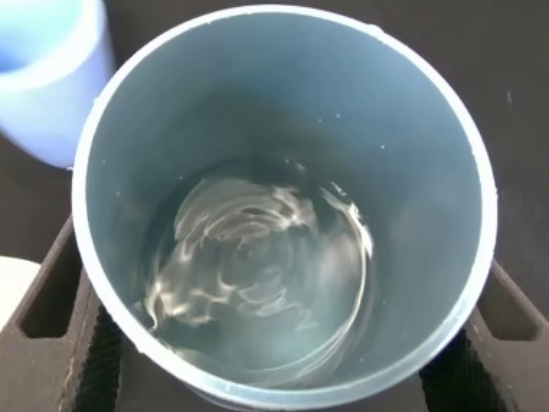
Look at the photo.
1. Does the spot at pixel x=45, y=74 appear deeper in the image than the spot at pixel x=533, y=247?
no
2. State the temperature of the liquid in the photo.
The photo doesn't show how warm or cold the liquid is, so I can't tell.
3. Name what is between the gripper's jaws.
A bluish cup with clear liquid
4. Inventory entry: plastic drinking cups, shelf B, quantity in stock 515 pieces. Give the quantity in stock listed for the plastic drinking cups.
The entry lists 515 pieces in stock.
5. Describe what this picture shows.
A bluish cup with some clear liquid in it is seen from above between two dark gripper jaws, with part of another blue cup at the upper left on a dark surface.
6. What's the range from the camera to the spot at pixel x=543, y=280? Use a full sentence.
The distance between the lens and the spot at pixel x=543, y=280 is 0.290 meters.
